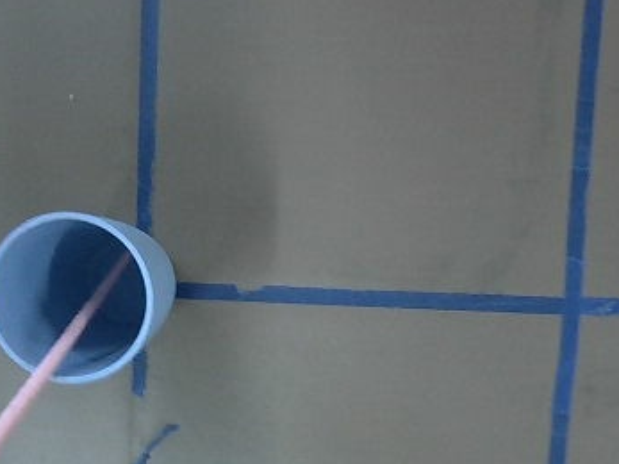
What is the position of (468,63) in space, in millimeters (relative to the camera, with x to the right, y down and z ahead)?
(88, -93, 466)

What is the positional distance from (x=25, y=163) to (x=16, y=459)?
0.583 feet

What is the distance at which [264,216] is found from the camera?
1.559 feet

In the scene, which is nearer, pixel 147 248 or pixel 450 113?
pixel 147 248

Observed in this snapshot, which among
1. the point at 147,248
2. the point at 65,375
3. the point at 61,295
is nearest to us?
the point at 65,375

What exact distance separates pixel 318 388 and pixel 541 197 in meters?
0.167

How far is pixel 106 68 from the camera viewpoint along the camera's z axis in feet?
1.569

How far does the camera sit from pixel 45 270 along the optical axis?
43.2cm

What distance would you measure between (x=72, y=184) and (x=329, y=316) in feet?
0.549

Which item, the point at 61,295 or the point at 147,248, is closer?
the point at 147,248

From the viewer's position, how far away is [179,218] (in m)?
0.478

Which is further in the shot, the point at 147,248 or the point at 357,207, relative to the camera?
the point at 357,207

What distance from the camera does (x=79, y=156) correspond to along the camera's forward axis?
481 millimetres

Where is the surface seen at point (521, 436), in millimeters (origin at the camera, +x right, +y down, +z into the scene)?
(123, 118, 470)

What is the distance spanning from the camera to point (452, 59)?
0.466 metres

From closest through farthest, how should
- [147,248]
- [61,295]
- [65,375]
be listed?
[65,375] → [147,248] → [61,295]

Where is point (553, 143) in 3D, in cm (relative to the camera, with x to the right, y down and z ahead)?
(13.6, -4.9, 46.4)

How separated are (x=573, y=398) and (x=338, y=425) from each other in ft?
0.447

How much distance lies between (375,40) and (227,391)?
0.713 feet

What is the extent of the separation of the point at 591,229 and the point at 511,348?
0.264 feet

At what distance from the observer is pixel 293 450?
1.568 feet

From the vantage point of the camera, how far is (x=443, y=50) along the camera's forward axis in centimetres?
46.6

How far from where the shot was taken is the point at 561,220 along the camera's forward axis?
46.5 centimetres
